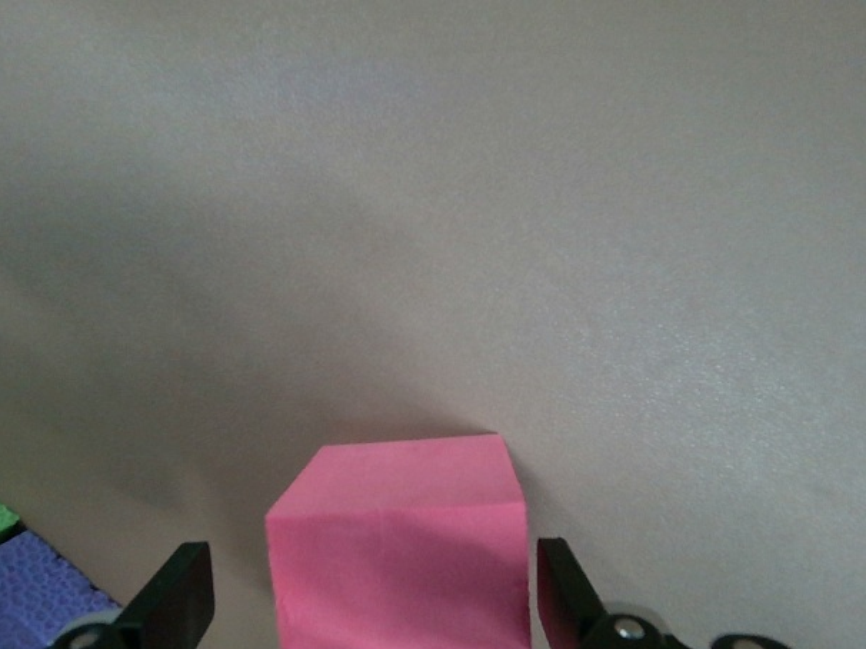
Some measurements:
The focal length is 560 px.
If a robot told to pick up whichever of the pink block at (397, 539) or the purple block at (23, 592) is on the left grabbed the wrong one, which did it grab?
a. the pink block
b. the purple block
a
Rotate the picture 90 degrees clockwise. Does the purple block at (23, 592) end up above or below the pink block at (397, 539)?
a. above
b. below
a
